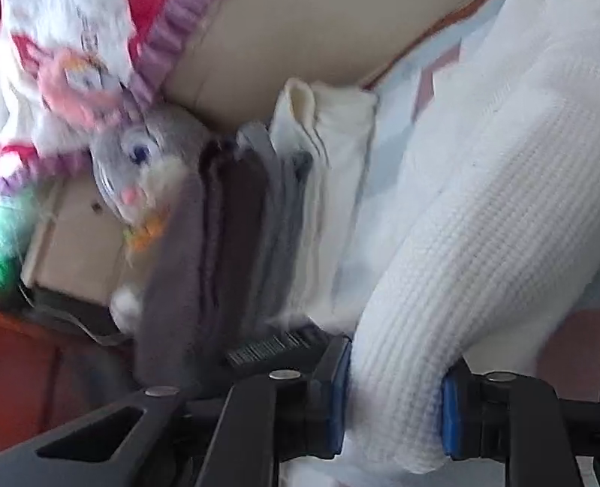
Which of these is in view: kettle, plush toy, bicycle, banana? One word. Plush
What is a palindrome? A palindrome is a word or phrase that reads the same forwards and backwards.
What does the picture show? A gripper holds a white textured knit fabric item above a bed-like surface, beside a row of folded clothes and a grey plush toy.
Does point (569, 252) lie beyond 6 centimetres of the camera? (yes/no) yes
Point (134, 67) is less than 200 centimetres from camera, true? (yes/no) yes
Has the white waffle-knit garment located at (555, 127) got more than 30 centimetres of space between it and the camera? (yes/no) no
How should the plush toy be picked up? Gently, around its body
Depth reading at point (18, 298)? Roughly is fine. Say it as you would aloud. ninety-three centimetres
